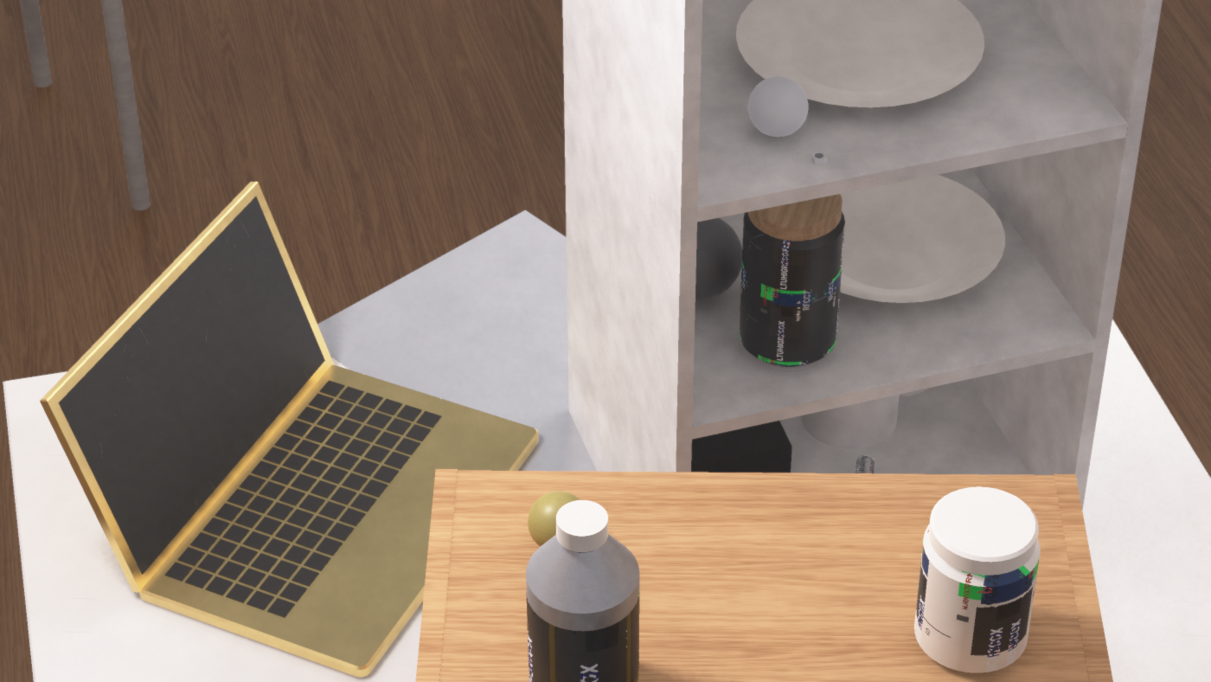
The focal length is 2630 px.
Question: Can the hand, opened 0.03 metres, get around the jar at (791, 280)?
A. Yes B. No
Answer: B. No

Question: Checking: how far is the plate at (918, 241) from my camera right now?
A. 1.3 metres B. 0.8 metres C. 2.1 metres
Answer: C. 2.1 metres

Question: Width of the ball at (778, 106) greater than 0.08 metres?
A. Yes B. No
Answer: B. No

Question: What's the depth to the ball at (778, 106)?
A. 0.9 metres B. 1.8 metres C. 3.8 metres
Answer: B. 1.8 metres

